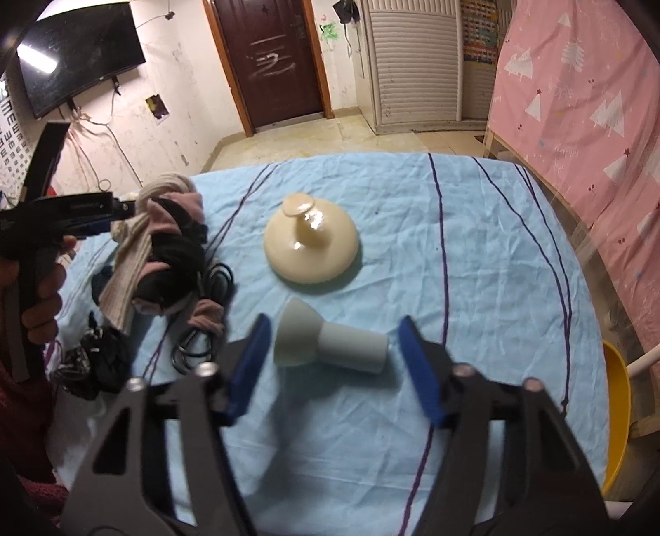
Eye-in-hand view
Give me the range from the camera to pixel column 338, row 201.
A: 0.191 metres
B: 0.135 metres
A
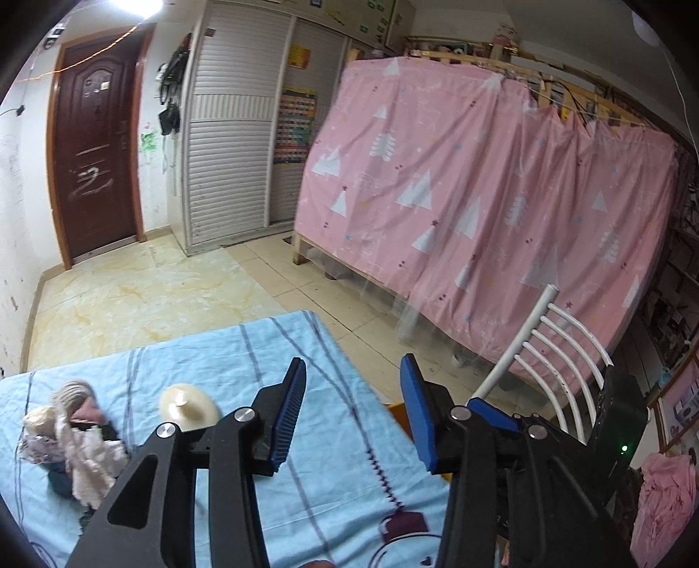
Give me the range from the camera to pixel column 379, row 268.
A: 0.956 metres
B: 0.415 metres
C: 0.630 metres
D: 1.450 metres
D
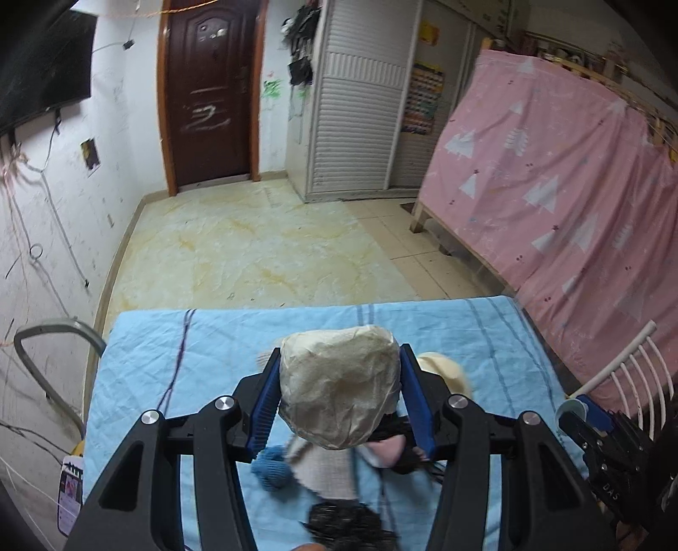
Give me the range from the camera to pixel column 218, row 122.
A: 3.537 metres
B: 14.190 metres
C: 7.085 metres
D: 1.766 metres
D
